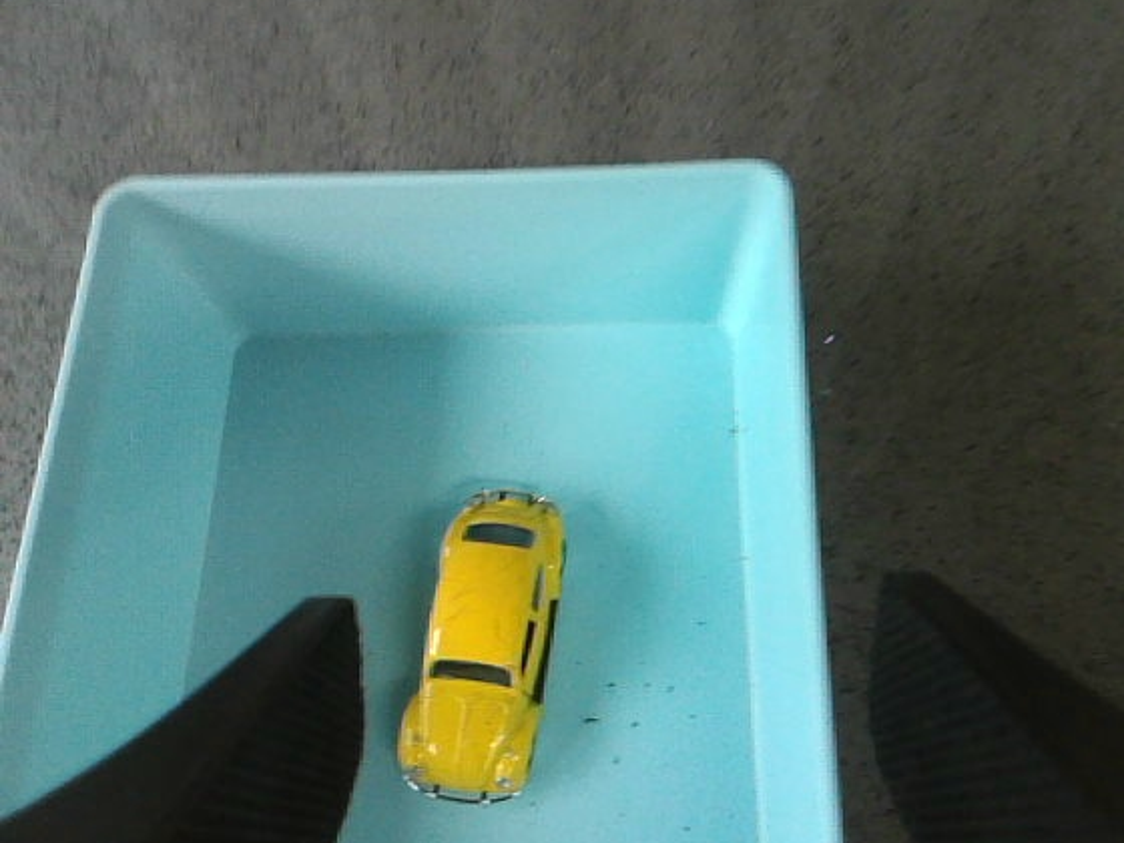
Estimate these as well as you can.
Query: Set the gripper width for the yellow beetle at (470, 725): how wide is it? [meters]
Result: 0.043 metres
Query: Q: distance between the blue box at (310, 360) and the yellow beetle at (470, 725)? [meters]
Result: 0.183 metres
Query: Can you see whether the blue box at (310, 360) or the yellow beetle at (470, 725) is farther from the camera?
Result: the blue box
